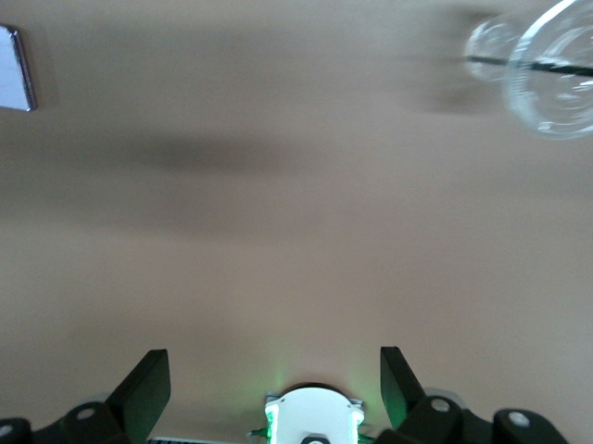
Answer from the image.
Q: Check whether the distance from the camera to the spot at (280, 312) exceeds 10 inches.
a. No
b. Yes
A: b. Yes
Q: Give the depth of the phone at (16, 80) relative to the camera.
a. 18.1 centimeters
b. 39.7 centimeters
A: b. 39.7 centimeters
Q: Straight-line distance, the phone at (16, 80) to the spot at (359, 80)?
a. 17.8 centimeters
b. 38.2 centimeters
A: b. 38.2 centimeters
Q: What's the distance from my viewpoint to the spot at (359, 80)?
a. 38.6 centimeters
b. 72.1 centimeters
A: a. 38.6 centimeters
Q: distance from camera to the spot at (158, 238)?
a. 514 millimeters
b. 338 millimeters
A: a. 514 millimeters
